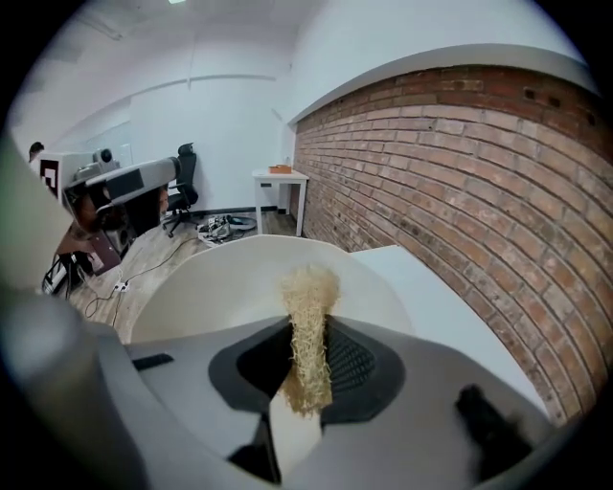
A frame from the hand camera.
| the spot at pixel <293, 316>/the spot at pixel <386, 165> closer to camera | the spot at pixel <293, 316> |
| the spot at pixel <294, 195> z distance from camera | 2.194 meters |
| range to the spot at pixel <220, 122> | 1.517 meters |
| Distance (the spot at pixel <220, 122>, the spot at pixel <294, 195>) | 1.576 meters |
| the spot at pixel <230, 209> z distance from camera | 2.222 meters |
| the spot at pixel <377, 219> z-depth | 0.717 meters |
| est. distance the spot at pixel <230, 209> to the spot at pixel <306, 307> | 2.578 meters |
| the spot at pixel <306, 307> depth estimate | 0.096 meters |
